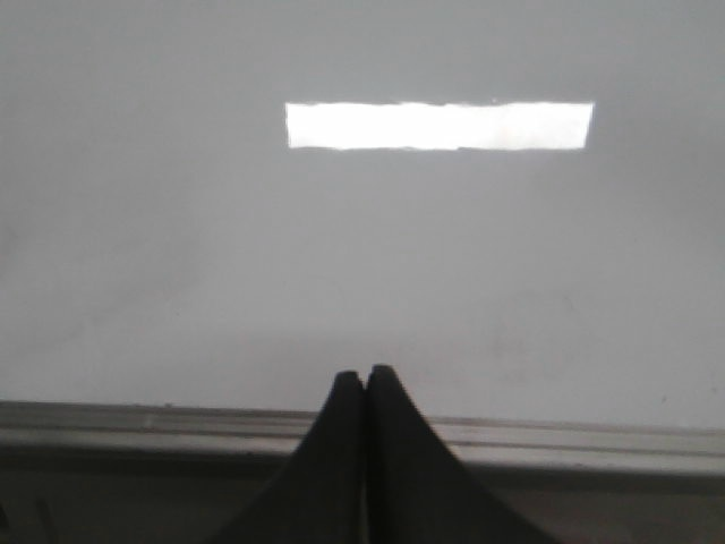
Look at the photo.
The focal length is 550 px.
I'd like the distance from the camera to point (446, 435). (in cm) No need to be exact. about 23 cm
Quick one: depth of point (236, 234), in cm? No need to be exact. about 26 cm
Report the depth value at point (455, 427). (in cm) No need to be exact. about 23 cm
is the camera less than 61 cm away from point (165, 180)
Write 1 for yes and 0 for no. 1
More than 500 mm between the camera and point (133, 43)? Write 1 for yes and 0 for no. 0
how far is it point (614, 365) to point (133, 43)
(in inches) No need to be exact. about 11 in
